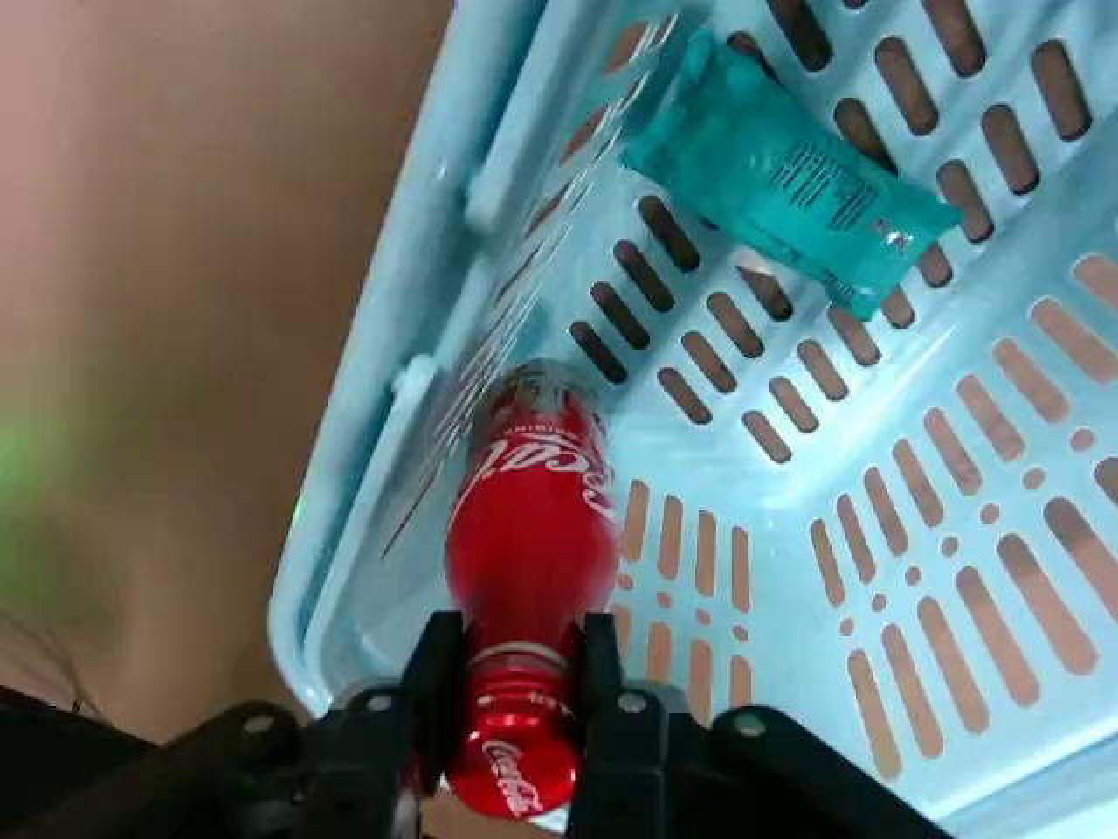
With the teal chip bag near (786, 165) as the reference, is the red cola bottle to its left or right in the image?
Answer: left
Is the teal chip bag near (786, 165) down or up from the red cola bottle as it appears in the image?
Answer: up
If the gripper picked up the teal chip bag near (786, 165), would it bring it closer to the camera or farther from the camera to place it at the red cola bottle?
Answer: closer
